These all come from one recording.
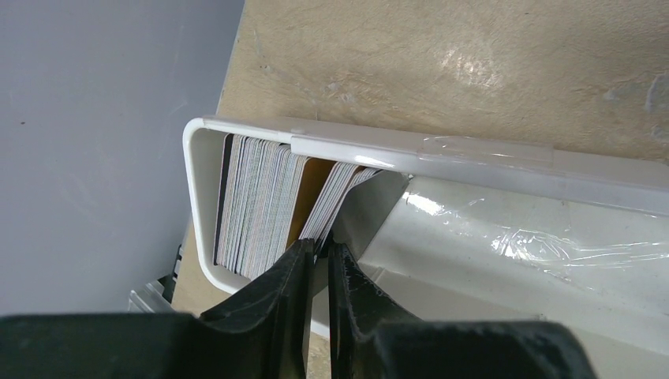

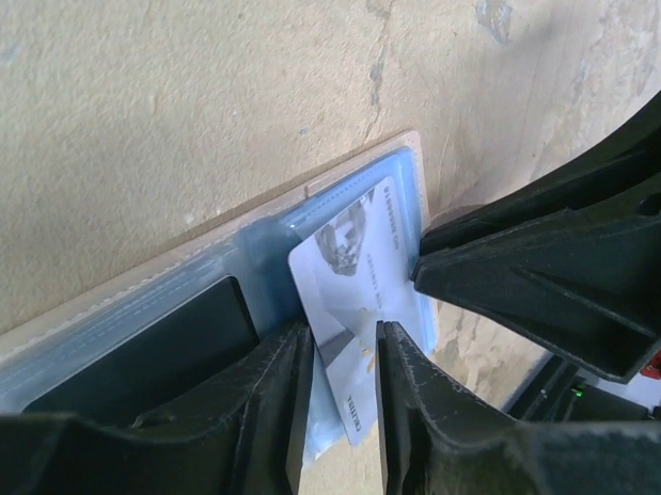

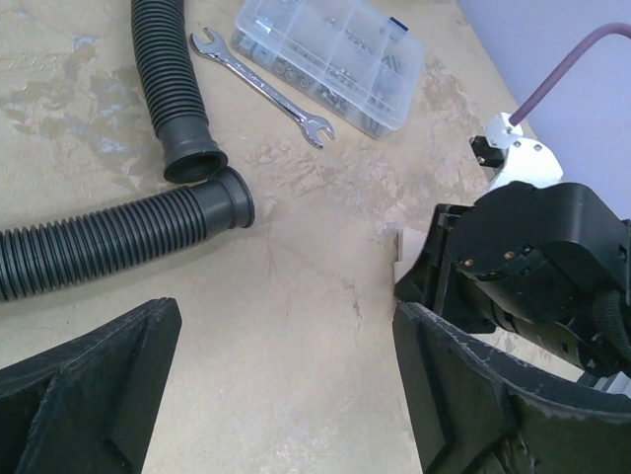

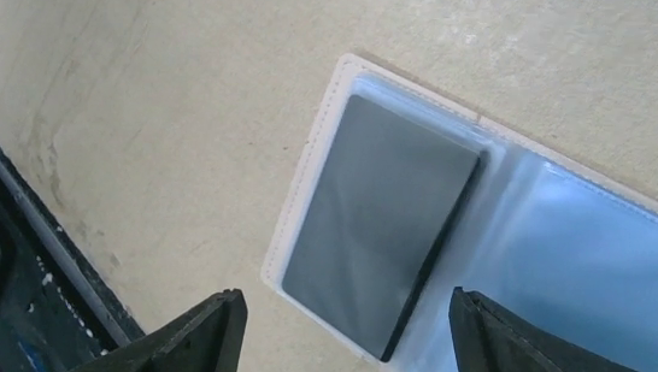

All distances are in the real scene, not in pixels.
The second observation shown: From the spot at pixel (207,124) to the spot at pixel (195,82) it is 10 mm.
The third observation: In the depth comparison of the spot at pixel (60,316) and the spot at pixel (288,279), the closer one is the spot at pixel (60,316).
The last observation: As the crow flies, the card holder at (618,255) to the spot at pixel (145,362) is 130 mm.
